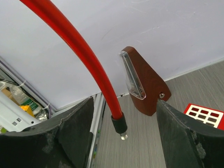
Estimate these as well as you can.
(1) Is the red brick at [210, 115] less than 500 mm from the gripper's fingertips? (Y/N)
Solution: Y
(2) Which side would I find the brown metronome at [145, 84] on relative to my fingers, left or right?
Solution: right
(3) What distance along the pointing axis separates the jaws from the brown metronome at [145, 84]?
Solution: approximately 0.184 m
